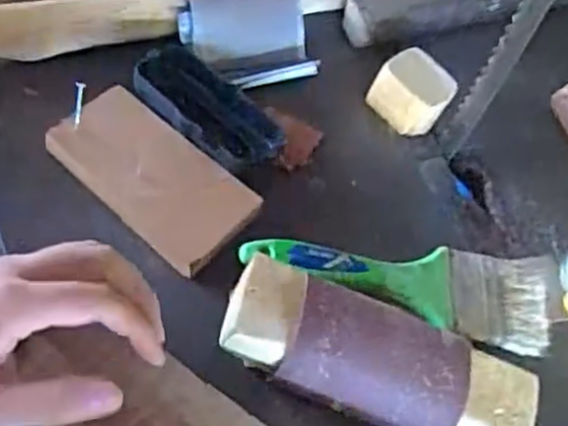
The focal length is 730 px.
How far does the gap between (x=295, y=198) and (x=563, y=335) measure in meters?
0.19

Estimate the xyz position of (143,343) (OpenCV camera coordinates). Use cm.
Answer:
(-7.1, 6.6, 35.5)

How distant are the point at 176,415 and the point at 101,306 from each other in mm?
70

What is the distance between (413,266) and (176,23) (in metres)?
0.24

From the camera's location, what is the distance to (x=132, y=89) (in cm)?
49.5

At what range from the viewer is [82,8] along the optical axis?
1.686 feet

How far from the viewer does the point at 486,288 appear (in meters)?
0.48

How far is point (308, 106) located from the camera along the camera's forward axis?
54.6 cm

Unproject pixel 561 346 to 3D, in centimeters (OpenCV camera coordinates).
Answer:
(17.3, 8.7, 48.4)

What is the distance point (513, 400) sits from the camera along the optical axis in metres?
0.41

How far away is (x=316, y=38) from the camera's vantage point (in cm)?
58.5

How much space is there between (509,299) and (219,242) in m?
0.19

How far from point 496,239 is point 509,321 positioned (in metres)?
0.08

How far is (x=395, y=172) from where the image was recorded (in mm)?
540

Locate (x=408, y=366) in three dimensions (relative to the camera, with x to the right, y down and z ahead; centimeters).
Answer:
(6.5, 8.3, 39.6)

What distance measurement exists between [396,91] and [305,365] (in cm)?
22.9

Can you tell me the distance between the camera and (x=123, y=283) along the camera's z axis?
0.36 meters

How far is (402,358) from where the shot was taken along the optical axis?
39.7 centimetres
